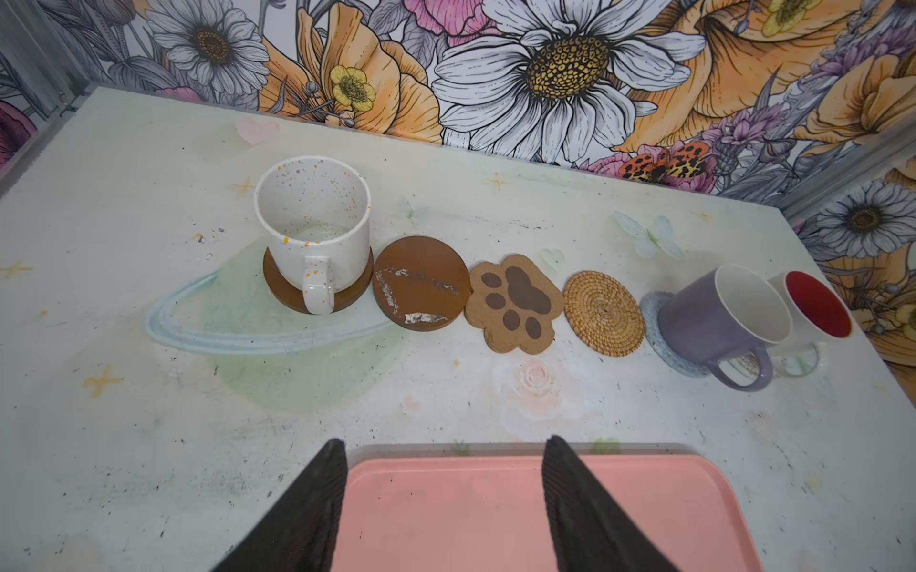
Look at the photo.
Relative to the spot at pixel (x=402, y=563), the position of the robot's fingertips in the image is higher.
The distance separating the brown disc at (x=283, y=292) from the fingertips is 27.4 cm.
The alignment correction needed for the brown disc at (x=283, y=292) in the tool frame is 15.6 cm to the left and 6.7 cm down.
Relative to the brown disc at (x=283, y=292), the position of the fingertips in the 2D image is lower.
